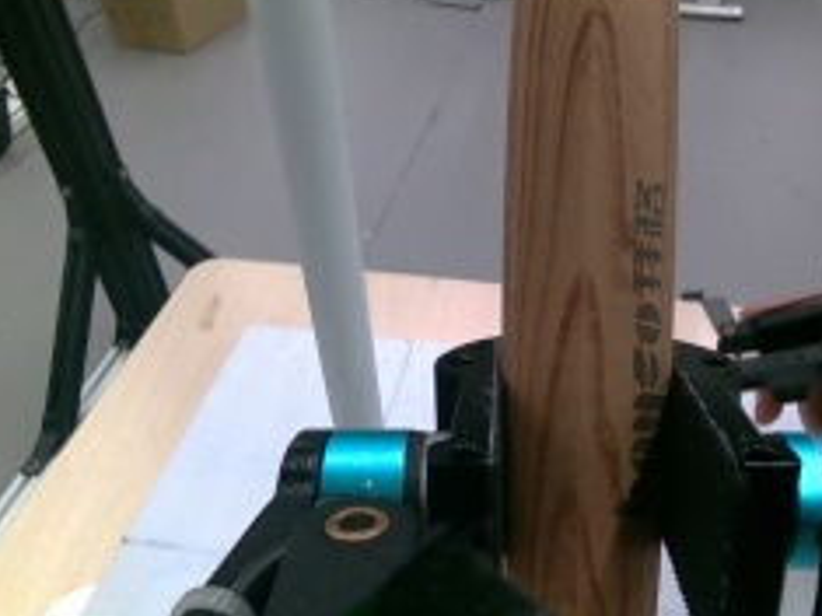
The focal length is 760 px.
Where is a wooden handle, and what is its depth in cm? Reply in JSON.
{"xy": [592, 106], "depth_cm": 8.7}
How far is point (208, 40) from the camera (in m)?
2.474
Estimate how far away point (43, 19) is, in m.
1.056
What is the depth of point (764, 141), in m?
2.082
